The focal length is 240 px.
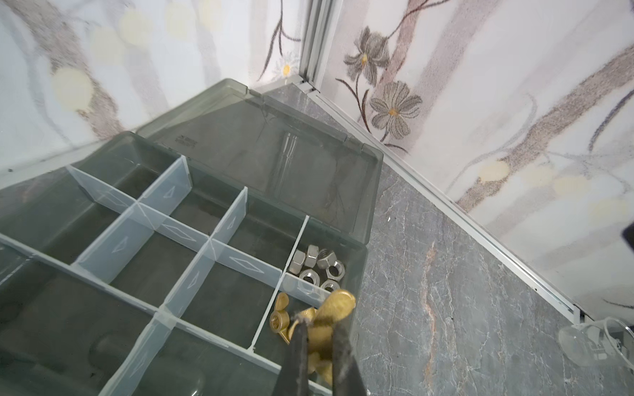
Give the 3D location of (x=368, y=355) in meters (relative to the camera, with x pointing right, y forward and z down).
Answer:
(0.054, 0.252, 0.155)

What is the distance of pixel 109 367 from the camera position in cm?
19.6

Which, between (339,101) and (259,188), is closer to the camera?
(259,188)

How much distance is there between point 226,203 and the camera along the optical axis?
0.29m

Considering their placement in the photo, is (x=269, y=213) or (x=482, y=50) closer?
(x=269, y=213)

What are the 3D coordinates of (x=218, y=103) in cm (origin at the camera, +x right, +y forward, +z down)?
(-15.8, 38.5, -14.1)

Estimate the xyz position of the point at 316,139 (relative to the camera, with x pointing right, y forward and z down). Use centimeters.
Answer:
(-0.1, 40.9, -9.3)

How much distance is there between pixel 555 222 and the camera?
385mm

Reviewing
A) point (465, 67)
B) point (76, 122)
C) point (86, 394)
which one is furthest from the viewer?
point (465, 67)

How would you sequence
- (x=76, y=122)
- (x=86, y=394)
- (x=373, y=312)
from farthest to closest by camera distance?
(x=76, y=122)
(x=373, y=312)
(x=86, y=394)

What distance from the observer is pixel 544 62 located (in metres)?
0.31

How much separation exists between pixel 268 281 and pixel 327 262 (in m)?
0.07

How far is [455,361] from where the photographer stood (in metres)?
0.27

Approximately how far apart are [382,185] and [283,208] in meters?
0.20

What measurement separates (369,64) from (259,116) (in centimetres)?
23.6

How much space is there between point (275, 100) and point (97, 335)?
0.38 metres

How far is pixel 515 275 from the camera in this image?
363mm

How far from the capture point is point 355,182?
0.38m

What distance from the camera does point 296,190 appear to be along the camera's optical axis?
1.122ft

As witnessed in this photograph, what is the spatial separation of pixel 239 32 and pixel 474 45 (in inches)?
14.24

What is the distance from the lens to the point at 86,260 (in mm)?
189

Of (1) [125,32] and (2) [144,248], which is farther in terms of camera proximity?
(1) [125,32]

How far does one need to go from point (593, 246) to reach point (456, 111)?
0.29m
